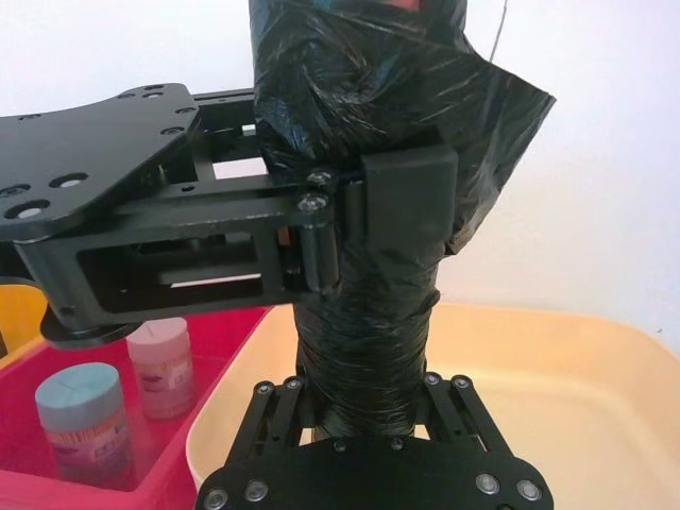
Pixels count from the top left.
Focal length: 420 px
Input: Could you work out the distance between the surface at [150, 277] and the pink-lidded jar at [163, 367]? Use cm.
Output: Looks like 30.0 cm.
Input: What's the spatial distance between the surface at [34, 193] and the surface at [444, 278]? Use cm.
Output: Roughly 43.6 cm in a straight line.
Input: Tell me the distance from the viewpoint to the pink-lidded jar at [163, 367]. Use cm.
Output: About 35.0 cm.
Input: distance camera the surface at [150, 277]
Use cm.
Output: The camera is 8.5 cm from the surface at [150, 277].
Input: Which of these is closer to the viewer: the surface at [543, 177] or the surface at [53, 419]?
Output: The surface at [53, 419] is closer to the camera.
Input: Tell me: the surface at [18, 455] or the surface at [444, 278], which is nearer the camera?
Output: The surface at [18, 455] is closer to the camera.
